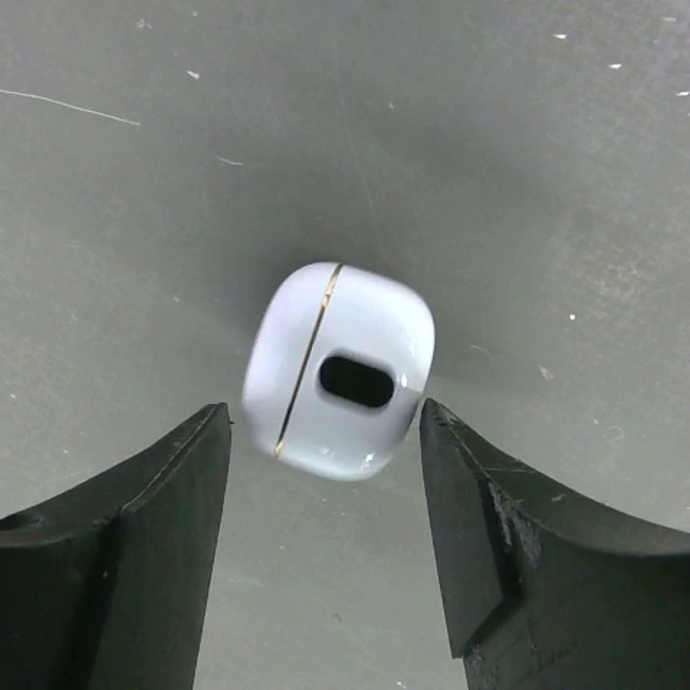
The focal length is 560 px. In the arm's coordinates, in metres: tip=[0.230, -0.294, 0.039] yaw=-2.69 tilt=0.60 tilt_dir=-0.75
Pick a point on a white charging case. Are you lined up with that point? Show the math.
White charging case: pixel (342, 355)
Spot straight below the gripper: (322, 418)
Gap right in the image ≈ 0.008 m
Gap up in the image ≈ 0.021 m
Image right, in the arm's axes = (cos(yaw), sin(yaw)) = (cos(-2.69), sin(-2.69)) = (-0.900, -0.436)
Image up, in the arm's axes = (-sin(yaw), cos(yaw)) = (0.436, -0.900)
Move = gap right · image right + gap up · image up = 0.008 · (-0.900, -0.436) + 0.021 · (0.436, -0.900) = (0.002, -0.022) m
Target = tip + move = (0.230, -0.294) + (0.002, -0.022) = (0.232, -0.316) m
Distance to move = √(0.002² + (-0.022)²) = 0.022 m
Lined up (within 0.02 m)? 0.022 ≥ 0.02, so no
